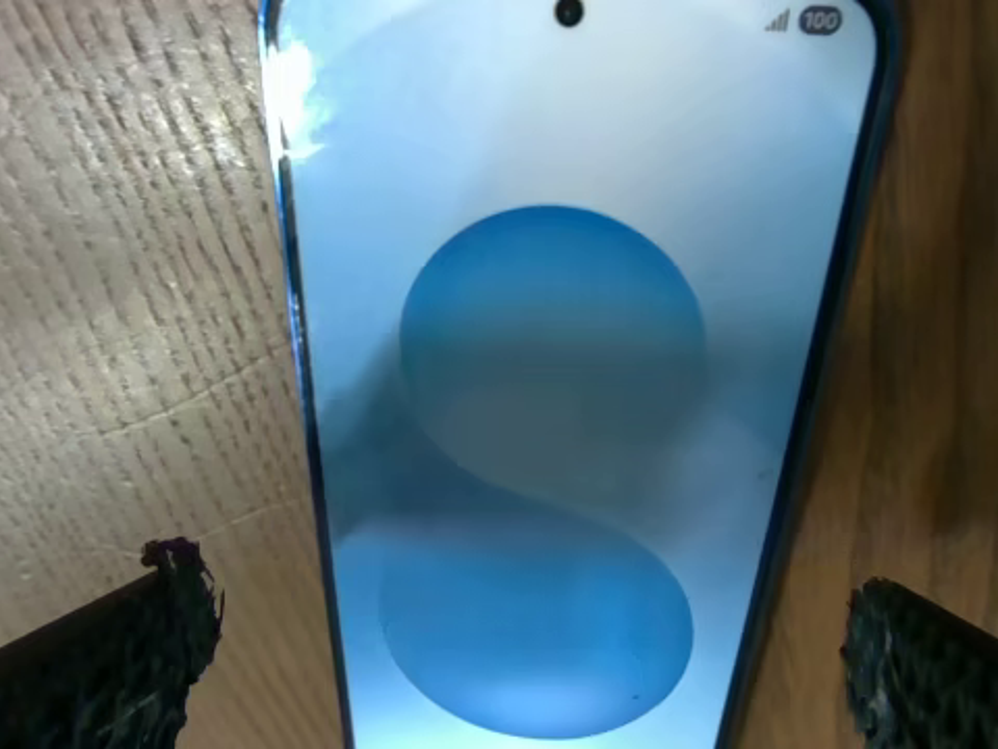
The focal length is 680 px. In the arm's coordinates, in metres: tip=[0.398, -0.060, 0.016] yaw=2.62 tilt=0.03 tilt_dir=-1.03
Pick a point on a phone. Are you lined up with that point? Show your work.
Phone: at (576, 167)
Going straight down, the gripper lands at: (525, 534)
Offset right in the image ≈ 0.006 m
Offset up in the image ≈ 0.059 m
Image right, in the arm's axes = (cos(yaw), sin(yaw)) = (cos(2.62), sin(2.62)) = (-0.867, 0.498)
Image up, in the arm's axes = (-sin(yaw), cos(yaw)) = (-0.498, -0.867)
Move = offset right · image right + offset up · image up = 0.006 · (-0.867, 0.498) + 0.059 · (-0.498, -0.867) = (-0.035, -0.048) m
Target = tip + move = (0.398, -0.060) + (-0.035, -0.048) = (0.363, -0.108) m
Length of the move = √((-0.035)² + (-0.048)²) = 0.059 m
Lined up (within 0.02 m)? 0.059 ≥ 0.02, so no
